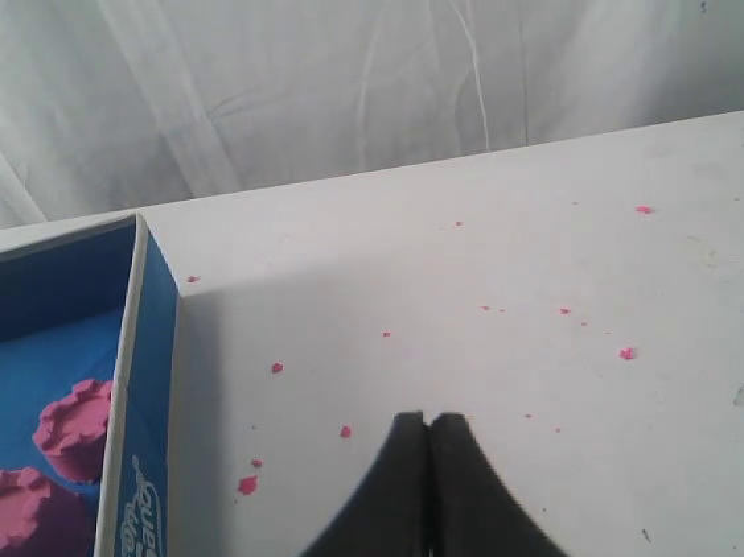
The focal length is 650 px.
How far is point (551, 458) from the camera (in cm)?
39.8
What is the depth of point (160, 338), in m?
0.478
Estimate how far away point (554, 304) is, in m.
0.503
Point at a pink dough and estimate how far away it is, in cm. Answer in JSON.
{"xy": [69, 436], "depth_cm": 42.4}
